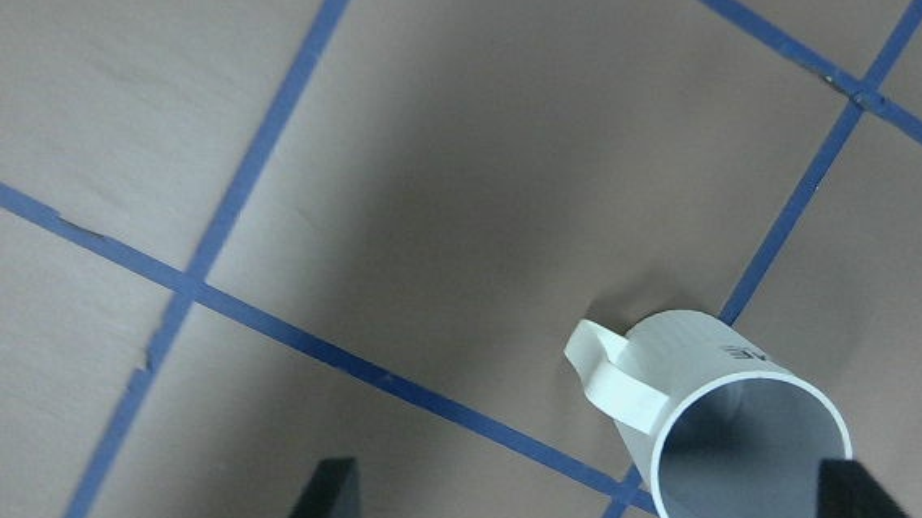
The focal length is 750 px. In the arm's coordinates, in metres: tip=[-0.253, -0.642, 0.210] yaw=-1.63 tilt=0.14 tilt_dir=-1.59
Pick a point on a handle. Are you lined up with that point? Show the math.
Handle: at (614, 392)
Spot straight below the gripper: (492, 279)
Offset right in the image ≈ 0.041 m
Offset up in the image ≈ -0.032 m
Image right, in the arm's axes = (cos(yaw), sin(yaw)) = (cos(-1.63), sin(-1.63)) = (-0.059, -0.998)
Image up, in the arm's axes = (-sin(yaw), cos(yaw)) = (0.998, -0.059)
Move = offset right * image right + offset up * image up = 0.041 * (-0.059, -0.998) + (-0.032) * (0.998, -0.059) = (-0.034, -0.039) m
New position = tip + move = (-0.253, -0.642) + (-0.034, -0.039) = (-0.287, -0.681) m
Length of the move = sqrt((-0.034)^2 + (-0.039)^2) = 0.052 m
Lined up (within 0.02 m)? 0.052 >= 0.02, so no
